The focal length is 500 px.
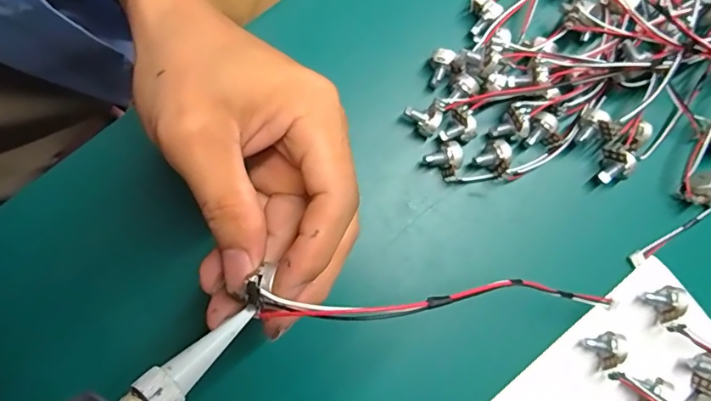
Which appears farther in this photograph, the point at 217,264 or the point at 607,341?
the point at 607,341

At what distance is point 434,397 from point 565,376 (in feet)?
0.242

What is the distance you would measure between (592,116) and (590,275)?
3.52 inches

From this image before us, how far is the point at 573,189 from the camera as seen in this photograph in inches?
11.77

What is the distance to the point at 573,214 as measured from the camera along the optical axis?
0.971 ft

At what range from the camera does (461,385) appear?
28.2 cm

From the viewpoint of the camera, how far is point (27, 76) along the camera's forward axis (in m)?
0.314

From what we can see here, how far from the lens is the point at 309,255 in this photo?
172 millimetres

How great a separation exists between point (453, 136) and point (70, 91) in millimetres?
260

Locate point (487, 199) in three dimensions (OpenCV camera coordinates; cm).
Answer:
(7.7, -0.1, 29.3)

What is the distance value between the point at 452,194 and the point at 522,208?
0.042 meters

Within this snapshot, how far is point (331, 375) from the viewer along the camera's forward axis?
279mm

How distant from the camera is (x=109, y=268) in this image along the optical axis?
11.23 inches

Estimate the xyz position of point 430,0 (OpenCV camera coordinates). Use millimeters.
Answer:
(46, -123, 310)

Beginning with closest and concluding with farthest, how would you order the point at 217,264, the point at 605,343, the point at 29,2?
1. the point at 217,264
2. the point at 29,2
3. the point at 605,343

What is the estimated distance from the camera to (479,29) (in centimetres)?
29.3

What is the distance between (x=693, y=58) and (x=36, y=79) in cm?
39.2

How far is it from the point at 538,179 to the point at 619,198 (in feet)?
0.166

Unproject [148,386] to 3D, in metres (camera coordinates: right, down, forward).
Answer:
(-0.058, 0.052, 0.141)

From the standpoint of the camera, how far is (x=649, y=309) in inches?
11.18

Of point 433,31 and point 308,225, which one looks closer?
point 308,225

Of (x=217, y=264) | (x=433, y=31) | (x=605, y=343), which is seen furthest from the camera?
(x=433, y=31)

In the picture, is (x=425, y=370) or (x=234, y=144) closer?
(x=234, y=144)
